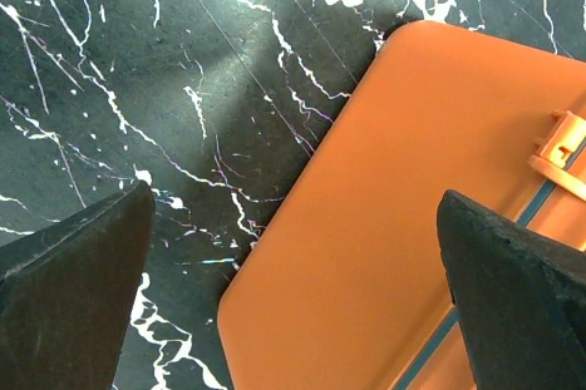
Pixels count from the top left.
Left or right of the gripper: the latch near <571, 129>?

right

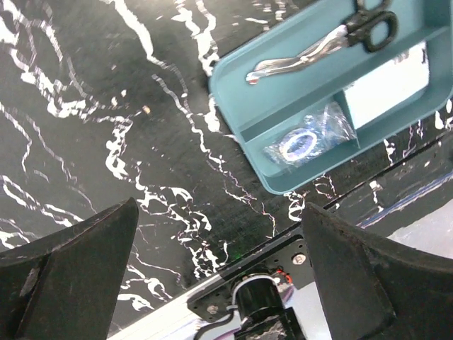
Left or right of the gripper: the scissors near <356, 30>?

right

